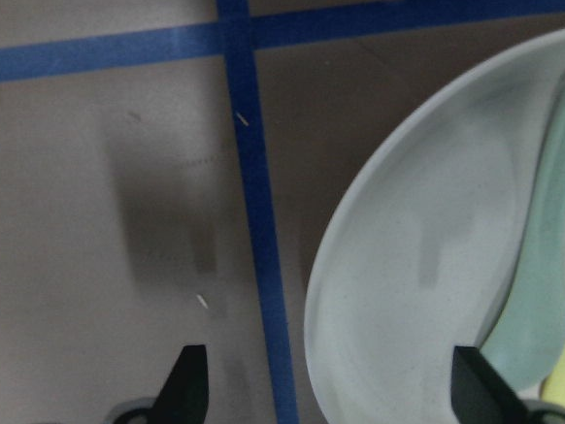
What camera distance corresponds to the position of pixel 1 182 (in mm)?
158

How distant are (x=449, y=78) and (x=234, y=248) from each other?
0.339 feet

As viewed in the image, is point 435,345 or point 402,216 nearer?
point 402,216

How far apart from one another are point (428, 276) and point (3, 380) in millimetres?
184

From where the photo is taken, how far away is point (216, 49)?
152 millimetres

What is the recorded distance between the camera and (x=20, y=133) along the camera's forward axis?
0.15 m

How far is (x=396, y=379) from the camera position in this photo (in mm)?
213

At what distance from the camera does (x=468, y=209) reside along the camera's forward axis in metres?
0.18

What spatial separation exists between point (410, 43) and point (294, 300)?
0.358 ft

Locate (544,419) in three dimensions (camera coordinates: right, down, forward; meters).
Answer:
(0.063, 0.050, 0.107)

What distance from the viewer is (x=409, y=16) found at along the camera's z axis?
0.16 metres

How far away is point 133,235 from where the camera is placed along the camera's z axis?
6.74 inches

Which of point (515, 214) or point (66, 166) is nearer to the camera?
point (66, 166)

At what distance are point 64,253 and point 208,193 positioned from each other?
59 mm

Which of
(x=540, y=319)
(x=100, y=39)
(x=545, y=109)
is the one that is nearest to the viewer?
(x=100, y=39)

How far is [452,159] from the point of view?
17.7 centimetres

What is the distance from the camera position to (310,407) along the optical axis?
8.35 inches

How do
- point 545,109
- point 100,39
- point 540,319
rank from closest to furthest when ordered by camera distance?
point 100,39
point 545,109
point 540,319

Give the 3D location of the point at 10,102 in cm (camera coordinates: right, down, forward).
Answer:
(-9.0, -3.6, 14.9)

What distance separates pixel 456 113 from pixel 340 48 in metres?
0.05

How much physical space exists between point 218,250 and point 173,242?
1.8 cm

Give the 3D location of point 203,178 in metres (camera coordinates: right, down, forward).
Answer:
(-0.029, -0.013, 0.167)

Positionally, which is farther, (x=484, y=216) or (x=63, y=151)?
(x=484, y=216)
